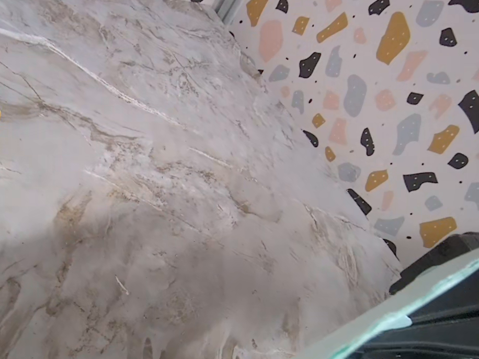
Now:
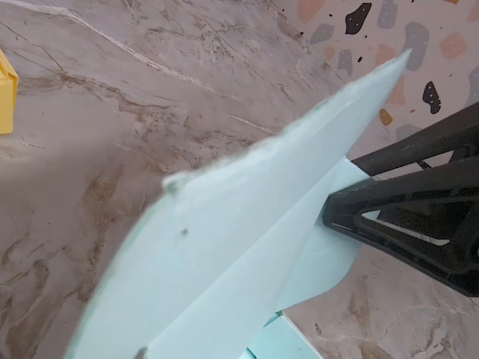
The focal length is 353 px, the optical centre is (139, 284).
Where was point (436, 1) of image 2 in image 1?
[373, 60]
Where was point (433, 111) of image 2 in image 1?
[369, 153]
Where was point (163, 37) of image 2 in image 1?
[135, 71]
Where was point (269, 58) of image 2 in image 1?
[229, 95]
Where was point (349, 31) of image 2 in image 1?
[301, 75]
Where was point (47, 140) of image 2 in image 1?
[24, 165]
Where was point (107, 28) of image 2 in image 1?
[83, 59]
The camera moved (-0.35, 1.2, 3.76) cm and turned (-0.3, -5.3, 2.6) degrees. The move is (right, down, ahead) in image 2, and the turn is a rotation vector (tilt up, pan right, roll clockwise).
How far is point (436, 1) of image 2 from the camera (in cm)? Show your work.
Same point in image 1: (373, 60)
Lens distortion: small, but non-square pixels can throw off triangulation
Depth ≈ 50.3 cm
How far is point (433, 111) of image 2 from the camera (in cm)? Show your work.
Same point in image 1: (369, 153)
Lens distortion: small, but non-square pixels can throw off triangulation
Depth ≈ 54.5 cm
